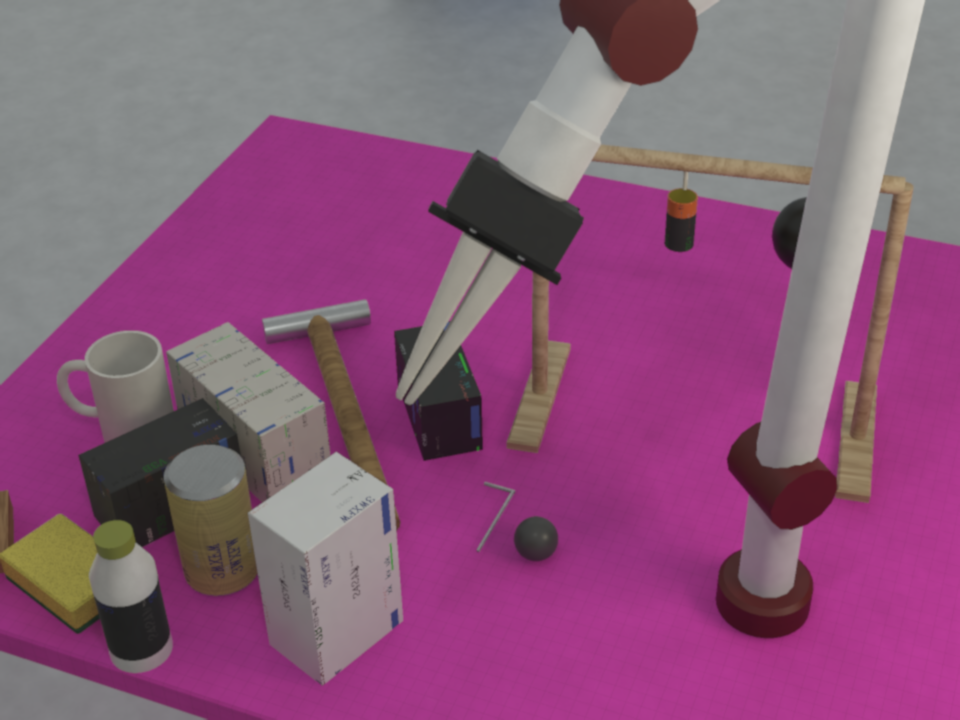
Question: Say the depth of the point at (724, 679).
Answer: ~1.20 meters

Question: What depth would a depth sensor at the camera report for the battery near (680, 220)?
Answer: ~1.27 meters

Question: In the actual world, the box near (442, 403) is how far from the battery near (680, 220)?
Answer: ~0.28 meters

